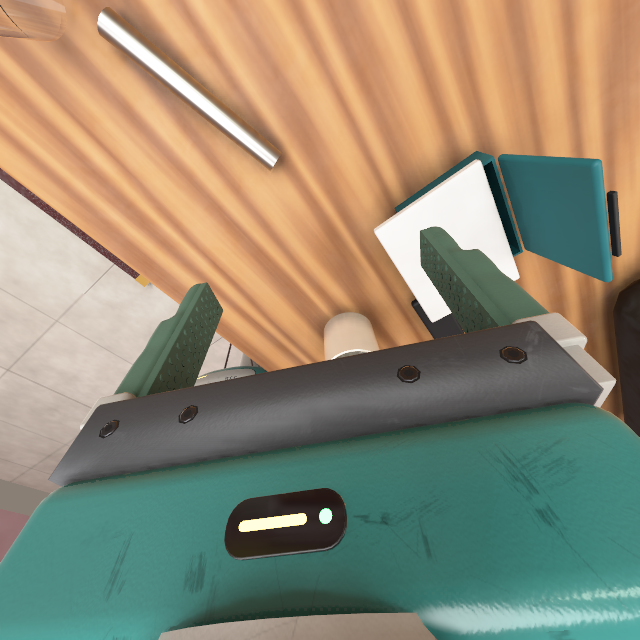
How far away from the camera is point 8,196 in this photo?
3.611 feet

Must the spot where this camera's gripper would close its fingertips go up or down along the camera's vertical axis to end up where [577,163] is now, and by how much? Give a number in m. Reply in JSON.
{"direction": "up", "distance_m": 0.102}

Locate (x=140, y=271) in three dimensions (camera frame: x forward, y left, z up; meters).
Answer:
(0.420, 0.265, 0.072)

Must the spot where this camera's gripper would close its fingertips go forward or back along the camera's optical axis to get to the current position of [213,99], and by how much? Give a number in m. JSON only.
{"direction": "forward", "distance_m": 0.135}

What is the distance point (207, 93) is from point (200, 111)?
0.058 ft

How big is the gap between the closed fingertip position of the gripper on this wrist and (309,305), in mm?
319

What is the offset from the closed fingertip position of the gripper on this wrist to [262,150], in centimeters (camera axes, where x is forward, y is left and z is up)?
(16.0, 5.9, 16.0)

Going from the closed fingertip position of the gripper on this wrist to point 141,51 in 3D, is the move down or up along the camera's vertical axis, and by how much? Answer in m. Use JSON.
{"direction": "up", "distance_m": 0.220}

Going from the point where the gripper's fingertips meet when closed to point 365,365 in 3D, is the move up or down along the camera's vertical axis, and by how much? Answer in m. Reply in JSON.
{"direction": "down", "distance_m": 0.035}

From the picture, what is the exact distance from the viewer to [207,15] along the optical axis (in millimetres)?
263

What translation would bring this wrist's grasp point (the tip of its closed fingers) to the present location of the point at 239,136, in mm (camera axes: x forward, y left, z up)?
(151, 82, 170)

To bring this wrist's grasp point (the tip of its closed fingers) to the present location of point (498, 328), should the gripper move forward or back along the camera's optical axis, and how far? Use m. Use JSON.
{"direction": "back", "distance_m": 0.088}

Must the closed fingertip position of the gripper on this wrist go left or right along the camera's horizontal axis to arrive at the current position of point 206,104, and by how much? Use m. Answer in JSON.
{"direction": "left", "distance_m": 0.110}

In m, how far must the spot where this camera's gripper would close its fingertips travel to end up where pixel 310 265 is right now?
0.280

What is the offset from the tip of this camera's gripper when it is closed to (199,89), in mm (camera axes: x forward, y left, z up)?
(129, 115, 202)

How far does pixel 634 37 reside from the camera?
0.283m

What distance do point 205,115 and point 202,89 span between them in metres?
0.021

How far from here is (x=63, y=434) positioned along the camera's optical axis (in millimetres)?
2113

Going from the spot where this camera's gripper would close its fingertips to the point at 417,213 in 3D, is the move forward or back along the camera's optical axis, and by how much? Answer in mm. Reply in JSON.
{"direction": "forward", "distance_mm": 180}

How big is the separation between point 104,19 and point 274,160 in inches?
6.85
